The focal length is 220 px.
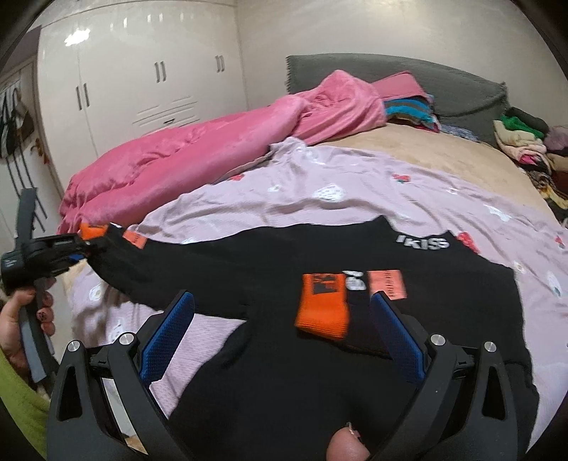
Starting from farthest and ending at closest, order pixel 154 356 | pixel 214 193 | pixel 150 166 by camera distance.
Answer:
pixel 150 166 → pixel 214 193 → pixel 154 356

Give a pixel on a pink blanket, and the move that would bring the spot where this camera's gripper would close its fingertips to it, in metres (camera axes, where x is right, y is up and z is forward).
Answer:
(199, 156), offset (-0.223, 0.242, 0.400)

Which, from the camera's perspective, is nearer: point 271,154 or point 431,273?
point 431,273

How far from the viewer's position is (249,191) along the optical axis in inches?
19.95

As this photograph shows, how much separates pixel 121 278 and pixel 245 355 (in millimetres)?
210

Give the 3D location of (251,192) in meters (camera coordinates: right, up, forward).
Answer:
(-0.072, 0.094, 0.503)

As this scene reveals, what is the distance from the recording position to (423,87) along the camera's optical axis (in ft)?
3.989

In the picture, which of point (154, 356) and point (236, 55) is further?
point (236, 55)

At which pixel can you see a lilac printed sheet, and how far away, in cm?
(319, 205), 39.4 cm

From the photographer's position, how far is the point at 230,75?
204.7 cm

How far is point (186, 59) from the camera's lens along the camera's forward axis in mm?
1516

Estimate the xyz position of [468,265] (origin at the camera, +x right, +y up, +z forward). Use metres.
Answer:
(0.284, -0.050, 0.239)

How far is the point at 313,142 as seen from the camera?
81.7cm

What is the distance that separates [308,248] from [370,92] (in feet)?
4.587

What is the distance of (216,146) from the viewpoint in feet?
1.843

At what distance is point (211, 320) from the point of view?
23.5 centimetres

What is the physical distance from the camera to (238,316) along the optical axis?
0.239m

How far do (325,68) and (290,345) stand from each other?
217.8 cm

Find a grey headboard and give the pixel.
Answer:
[465, 96]

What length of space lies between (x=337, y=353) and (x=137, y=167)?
2.165 feet
